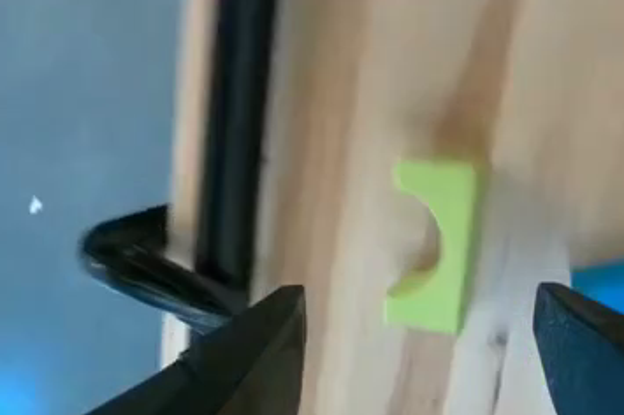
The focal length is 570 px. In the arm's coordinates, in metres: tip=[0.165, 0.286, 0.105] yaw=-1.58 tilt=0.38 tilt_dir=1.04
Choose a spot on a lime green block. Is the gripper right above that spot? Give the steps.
Lime green block: pixel (426, 305)
Where the gripper would land: (505, 217)
Error right in the picture ≈ -0.024 m
Error up in the picture ≈ -0.029 m
Picture right, in the arm's axes = (cos(yaw), sin(yaw)) = (cos(-1.58), sin(-1.58)) = (-0.009, -1.000)
Picture up, in the arm's axes = (-sin(yaw), cos(yaw)) = (1.000, -0.009)
Move = error right × picture right + error up × picture up = -0.024 × (-0.009, -1.000) + (-0.029) × (1.000, -0.009) = (-0.029, 0.024) m
Target = tip + move = (0.165, 0.286) + (-0.029, 0.024) = (0.136, 0.310) m
Length of the move = √((-0.029)² + 0.024²) = 0.038 m
Lined up (within 0.02 m)? 0.038 ≥ 0.02, so no
